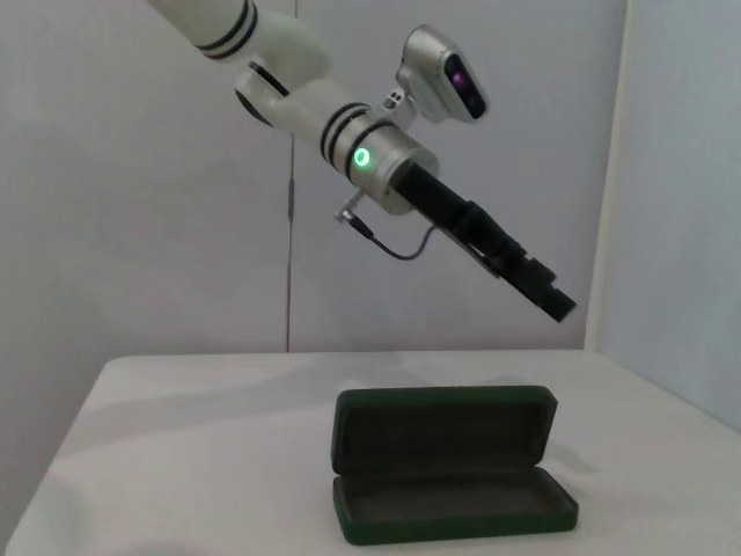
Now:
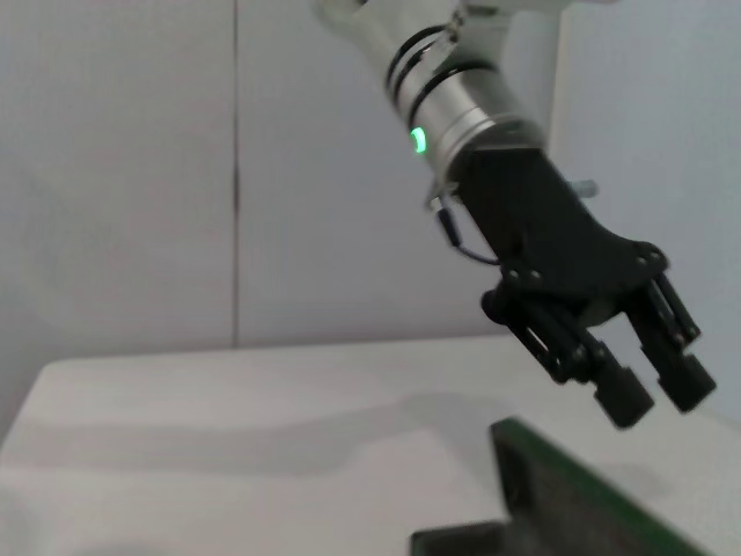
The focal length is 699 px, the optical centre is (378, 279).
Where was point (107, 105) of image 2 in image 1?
[177, 116]
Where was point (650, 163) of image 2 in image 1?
[712, 193]
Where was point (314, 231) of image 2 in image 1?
[368, 242]
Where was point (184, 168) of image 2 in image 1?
[247, 178]
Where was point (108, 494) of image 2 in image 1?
[154, 494]
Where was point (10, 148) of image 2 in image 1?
[87, 154]
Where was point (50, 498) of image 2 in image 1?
[101, 494]
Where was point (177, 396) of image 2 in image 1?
[227, 399]
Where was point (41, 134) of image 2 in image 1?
[115, 142]
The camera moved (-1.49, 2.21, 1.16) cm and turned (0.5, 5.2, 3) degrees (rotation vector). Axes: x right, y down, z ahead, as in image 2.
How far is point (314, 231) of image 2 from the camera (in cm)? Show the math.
Match in image 1: (368, 242)
Lens distortion: small
Without the rotation = (368, 242) rotated by (-0.5, -5.2, -3) degrees = (303, 250)
Shift in y = 250 - 231 = 19 px
Pixels from centre = 250 - 279 = -29 px
Depth = (focal length * move down - pixels from centre * move ahead) / shift = (699 * 2.21 - (-29) * 1.16) / 19 = (1544.79 - (-33.64)) / 19 = 1578.43 / 19 = 83.1 cm
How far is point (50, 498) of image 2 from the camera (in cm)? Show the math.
Match in image 1: (101, 494)
Lens distortion: small
Without the rotation = (101, 494) rotated by (-0.5, -5.2, -3) degrees = (36, 526)
Shift in y = 526 - 498 = 28 px
Pixels from centre = 526 - 279 = 247 px
Depth = (focal length * move down - pixels from centre * move ahead) / shift = (699 * 2.21 - 247 * 1.16) / 28 = (1544.79 - 286.52) / 28 = 1258.27 / 28 = 44.9 cm
